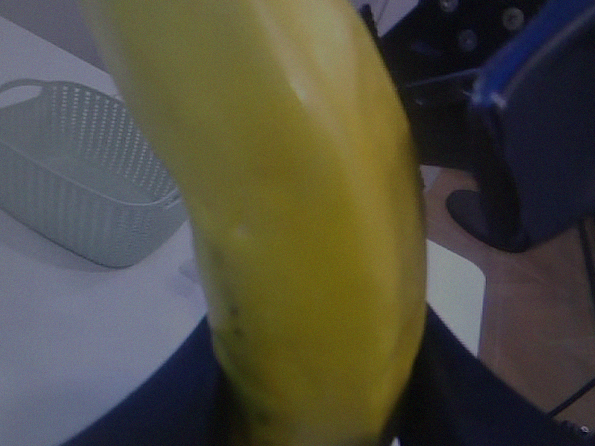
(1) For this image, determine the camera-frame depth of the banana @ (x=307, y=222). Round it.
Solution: 3 inches
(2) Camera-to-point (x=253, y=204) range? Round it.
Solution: 3 inches
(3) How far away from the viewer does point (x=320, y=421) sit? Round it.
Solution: 3 inches
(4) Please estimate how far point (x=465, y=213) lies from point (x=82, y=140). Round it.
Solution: 77 inches
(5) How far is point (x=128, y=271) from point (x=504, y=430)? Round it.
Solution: 20 inches
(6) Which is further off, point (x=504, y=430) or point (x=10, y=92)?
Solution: point (x=10, y=92)
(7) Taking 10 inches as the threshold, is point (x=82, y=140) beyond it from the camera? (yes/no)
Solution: yes
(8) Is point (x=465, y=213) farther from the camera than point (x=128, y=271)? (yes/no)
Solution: yes
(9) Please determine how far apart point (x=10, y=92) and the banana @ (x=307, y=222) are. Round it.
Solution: 24 inches
